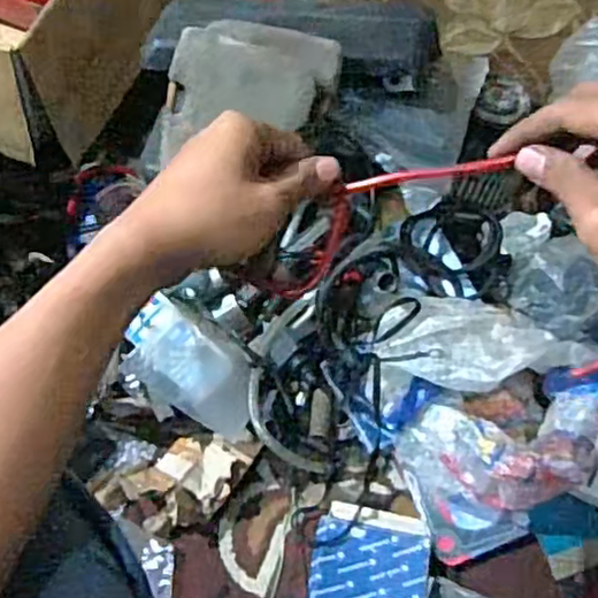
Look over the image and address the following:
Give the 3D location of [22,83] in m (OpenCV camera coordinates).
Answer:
(-0.279, -0.217, 0.739)

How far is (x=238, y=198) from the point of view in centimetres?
37.9

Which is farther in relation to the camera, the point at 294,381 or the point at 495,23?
the point at 495,23

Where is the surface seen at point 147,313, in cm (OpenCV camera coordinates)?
(-14.9, 1.4, 72.1)

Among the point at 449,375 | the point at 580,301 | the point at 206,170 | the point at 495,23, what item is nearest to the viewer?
the point at 206,170

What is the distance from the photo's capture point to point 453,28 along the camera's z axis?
92.2 centimetres

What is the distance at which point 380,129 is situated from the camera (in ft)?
2.565

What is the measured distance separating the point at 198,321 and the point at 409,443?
243 mm

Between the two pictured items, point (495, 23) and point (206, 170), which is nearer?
point (206, 170)

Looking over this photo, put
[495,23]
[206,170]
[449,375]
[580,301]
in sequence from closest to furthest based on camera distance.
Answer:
[206,170]
[449,375]
[580,301]
[495,23]

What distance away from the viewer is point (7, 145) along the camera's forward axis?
30.43 inches

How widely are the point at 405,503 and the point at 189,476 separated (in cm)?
23.0

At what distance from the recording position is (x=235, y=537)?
29.33 inches

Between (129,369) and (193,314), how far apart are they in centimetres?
8.7

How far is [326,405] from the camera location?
765mm

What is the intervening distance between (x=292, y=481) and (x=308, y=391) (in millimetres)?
96

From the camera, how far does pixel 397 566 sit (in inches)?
28.45

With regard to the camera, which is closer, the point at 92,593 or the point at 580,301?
the point at 92,593

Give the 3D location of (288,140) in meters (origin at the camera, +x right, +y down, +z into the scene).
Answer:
(-0.007, -0.091, 0.431)

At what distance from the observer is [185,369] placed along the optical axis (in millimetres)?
730

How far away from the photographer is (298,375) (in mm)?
755

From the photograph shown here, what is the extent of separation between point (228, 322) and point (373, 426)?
179 millimetres

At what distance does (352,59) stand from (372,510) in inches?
18.13
